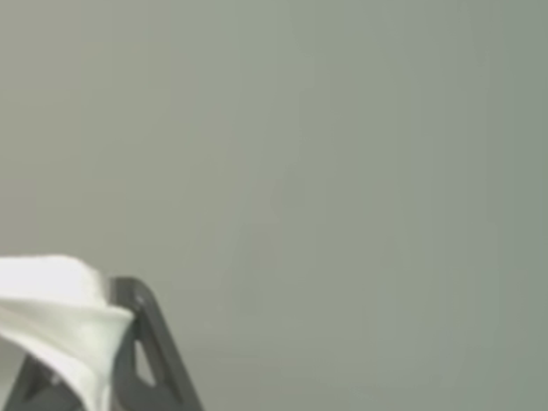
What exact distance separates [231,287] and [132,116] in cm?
7.0

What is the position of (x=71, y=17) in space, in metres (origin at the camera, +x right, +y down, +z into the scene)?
(-0.059, -0.057, 0.199)

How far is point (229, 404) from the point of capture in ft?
0.864

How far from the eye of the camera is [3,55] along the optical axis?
0.653 ft

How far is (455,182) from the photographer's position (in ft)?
0.793

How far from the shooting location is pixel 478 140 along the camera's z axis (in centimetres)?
23.8

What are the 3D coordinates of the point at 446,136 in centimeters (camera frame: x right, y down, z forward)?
(5.1, -2.1, 23.5)

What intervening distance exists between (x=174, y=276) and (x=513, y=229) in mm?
111

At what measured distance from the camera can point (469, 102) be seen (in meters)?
0.232

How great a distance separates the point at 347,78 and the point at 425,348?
0.343 feet

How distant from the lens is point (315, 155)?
0.230 m

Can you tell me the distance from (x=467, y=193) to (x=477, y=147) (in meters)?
0.015

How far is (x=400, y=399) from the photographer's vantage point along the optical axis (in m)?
0.274

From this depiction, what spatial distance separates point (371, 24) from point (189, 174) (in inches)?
2.71

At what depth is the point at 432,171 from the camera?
9.40 inches

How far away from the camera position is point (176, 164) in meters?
0.222

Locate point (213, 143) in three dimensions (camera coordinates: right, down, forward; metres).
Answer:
(-0.019, -0.020, 0.222)
